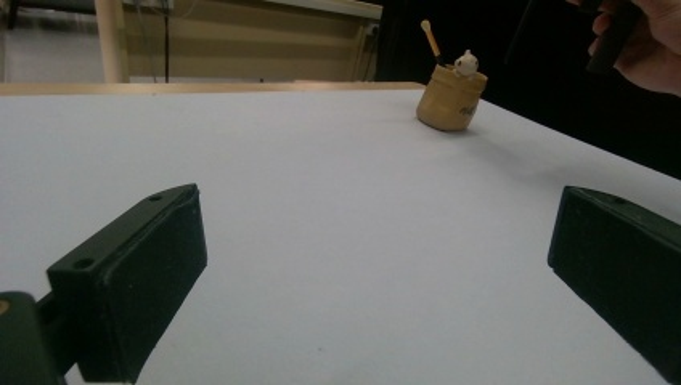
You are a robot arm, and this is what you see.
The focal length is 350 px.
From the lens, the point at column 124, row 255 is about 6.1cm away.
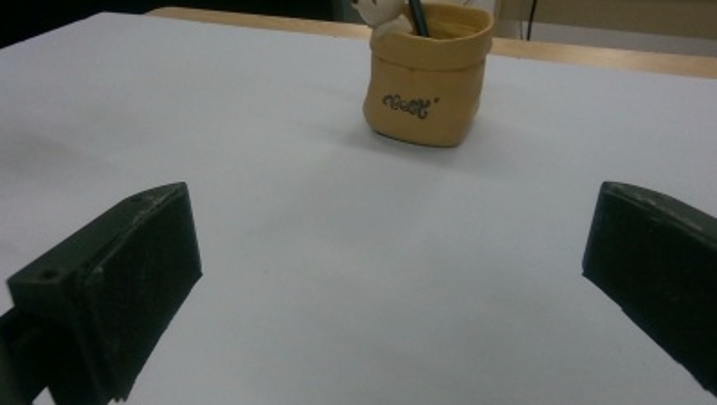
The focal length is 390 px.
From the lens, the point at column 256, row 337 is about 17.9cm away.
